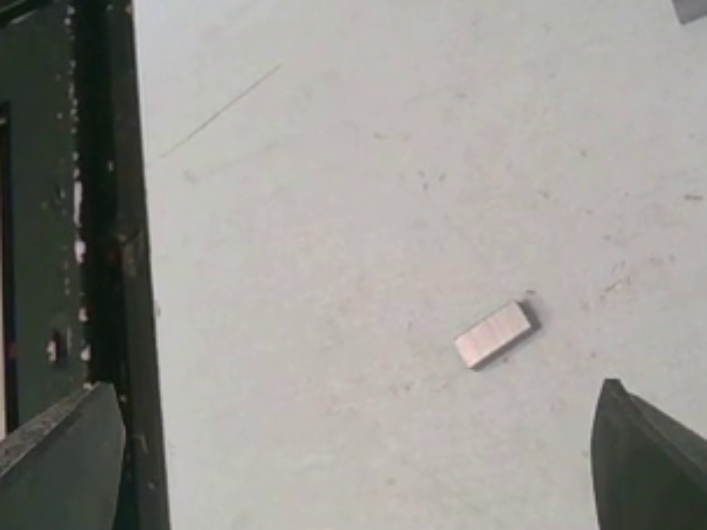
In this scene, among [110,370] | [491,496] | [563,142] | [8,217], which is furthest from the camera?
[8,217]

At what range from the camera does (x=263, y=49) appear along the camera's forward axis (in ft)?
1.427

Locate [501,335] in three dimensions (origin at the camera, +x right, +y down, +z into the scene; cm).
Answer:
(5.1, 2.5, 34.8)

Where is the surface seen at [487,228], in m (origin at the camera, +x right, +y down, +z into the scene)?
(0.049, -0.013, 0.366)

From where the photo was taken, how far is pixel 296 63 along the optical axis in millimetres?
424

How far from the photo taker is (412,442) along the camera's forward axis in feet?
1.173

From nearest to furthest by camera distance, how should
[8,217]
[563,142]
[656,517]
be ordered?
[656,517], [563,142], [8,217]

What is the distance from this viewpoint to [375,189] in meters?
0.391

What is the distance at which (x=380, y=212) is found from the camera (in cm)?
38.8

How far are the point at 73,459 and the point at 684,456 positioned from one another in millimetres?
72

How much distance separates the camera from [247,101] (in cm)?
43.1

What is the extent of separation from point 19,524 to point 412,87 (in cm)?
31.4

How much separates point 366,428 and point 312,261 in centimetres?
7.1

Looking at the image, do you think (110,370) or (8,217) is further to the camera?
(8,217)

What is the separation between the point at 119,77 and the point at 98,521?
1.240 feet

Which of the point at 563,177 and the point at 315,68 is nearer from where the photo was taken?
the point at 563,177

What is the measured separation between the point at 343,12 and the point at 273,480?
19.3cm

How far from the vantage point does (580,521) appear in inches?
12.77

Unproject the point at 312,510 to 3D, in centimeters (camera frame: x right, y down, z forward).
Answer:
(-1.5, 9.1, 36.8)

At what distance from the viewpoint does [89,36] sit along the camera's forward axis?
0.491m

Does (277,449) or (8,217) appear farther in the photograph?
(8,217)

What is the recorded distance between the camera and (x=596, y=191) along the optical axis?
0.352 meters

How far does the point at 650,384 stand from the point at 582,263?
48 millimetres
